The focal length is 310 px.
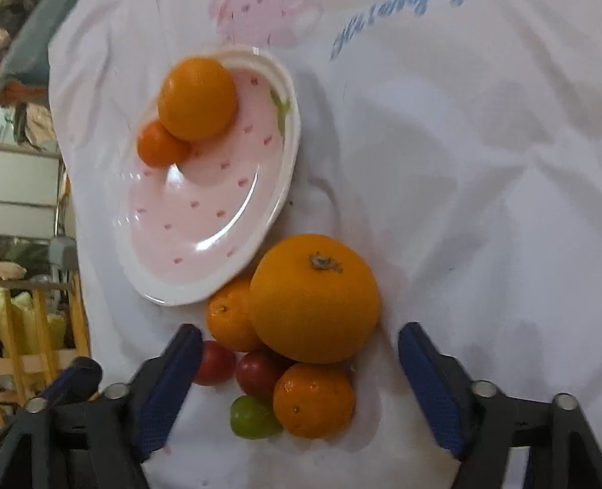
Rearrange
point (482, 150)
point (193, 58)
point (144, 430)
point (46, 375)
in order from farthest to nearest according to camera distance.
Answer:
point (46, 375), point (193, 58), point (482, 150), point (144, 430)

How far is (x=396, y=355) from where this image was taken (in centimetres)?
13.5

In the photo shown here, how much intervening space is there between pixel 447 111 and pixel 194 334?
0.146 metres

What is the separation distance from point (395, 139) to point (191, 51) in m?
0.228

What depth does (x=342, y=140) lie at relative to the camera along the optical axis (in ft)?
0.511

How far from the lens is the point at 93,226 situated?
27.4 cm

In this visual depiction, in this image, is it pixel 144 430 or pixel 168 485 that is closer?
pixel 144 430

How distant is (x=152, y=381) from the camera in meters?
0.078

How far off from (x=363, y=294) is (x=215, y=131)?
154 millimetres

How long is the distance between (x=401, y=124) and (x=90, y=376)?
8.89 inches

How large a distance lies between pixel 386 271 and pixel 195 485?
223 millimetres

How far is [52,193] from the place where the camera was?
1917mm

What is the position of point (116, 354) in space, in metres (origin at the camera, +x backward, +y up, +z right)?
(-0.246, -0.105, -0.176)

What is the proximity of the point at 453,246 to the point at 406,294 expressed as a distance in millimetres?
31

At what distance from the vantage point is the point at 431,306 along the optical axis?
12.7 cm

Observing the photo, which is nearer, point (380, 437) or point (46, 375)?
point (380, 437)

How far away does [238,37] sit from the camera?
0.214 metres

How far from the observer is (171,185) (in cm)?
24.8

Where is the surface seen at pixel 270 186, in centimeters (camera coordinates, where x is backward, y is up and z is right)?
(-18.4, 3.5, -1.8)

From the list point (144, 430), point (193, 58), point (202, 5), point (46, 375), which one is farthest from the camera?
point (46, 375)

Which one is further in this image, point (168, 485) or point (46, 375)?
point (46, 375)

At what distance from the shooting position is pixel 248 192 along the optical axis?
202 mm

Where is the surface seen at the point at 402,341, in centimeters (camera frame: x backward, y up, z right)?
(-10.7, -3.6, 3.8)
